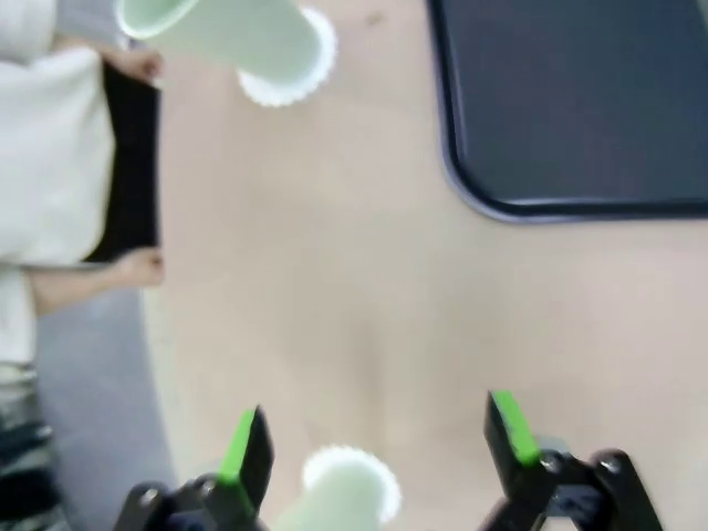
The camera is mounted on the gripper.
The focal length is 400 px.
point (202, 229) camera depth: 369 mm
depth reading for point (599, 50): 234 mm
real distance point (499, 156) to point (455, 378): 174 mm
point (499, 156) distance from lens: 273 mm
point (455, 378) camera range: 305 mm
point (134, 407) distance from lens: 1709 mm
point (185, 133) distance to camera: 366 mm
